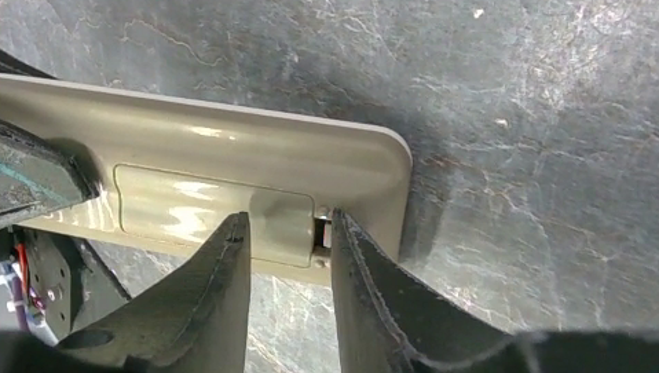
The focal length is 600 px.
Q: Find the distance between the point at (x=519, y=46) and the camera. [millimeters] Format: JSON
A: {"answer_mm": 134}
Q: Tell me the distance from the viewpoint to the point at (x=28, y=39). [millimeters] Format: JSON
A: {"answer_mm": 332}
Q: Give me the depth of the point at (x=117, y=208). [millimeters] Format: JSON
A: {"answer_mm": 164}
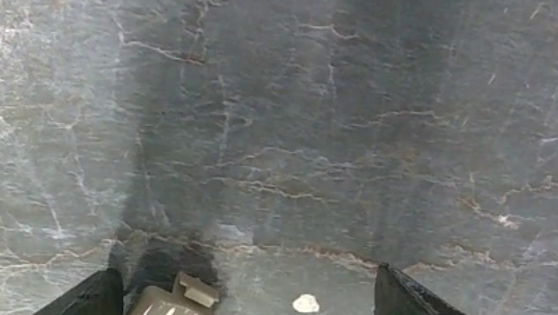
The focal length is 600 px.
Q: Find the distance between the point at (x=416, y=230) and the camera. [millimeters] Format: JSON
A: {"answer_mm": 151}
Q: Tell me the distance from the viewpoint to the point at (x=456, y=227). [millimeters] Format: JSON
A: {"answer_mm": 152}
Q: Give me the depth of the point at (x=249, y=11). [millimeters] Format: JSON
A: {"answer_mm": 128}
